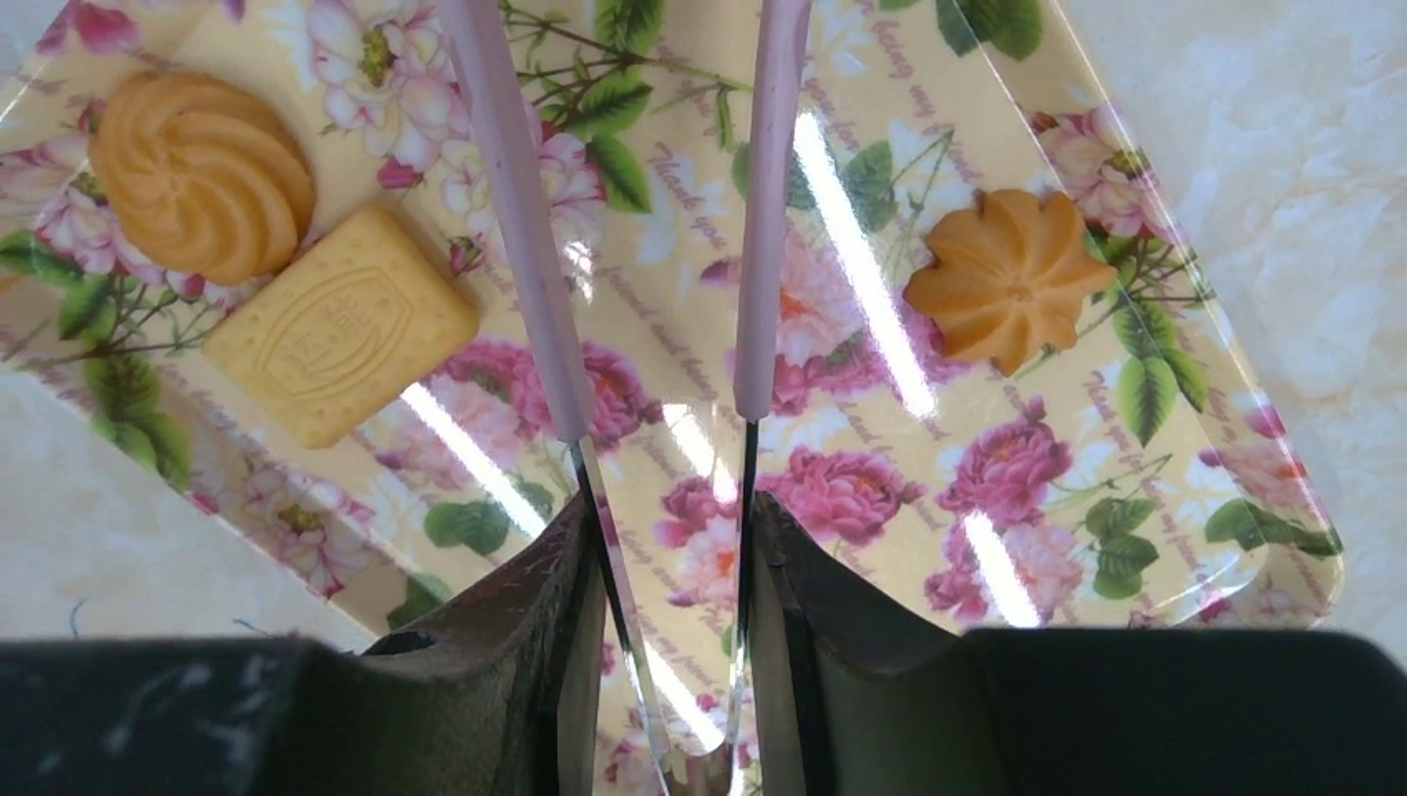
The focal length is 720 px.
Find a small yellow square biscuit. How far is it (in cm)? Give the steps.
Location: (359, 319)
Edges: (286, 268), (394, 397)
Span in the image = √((394 − 286)² + (397 − 268)²) = 168 px
Actual span ≈ 3.5 cm
Distance from the camera = focal length × actual span / span in the image = 720 × 3.5 / 168 = 15.0 cm
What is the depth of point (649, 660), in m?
0.210
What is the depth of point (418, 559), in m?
0.196
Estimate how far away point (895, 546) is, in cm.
19.5
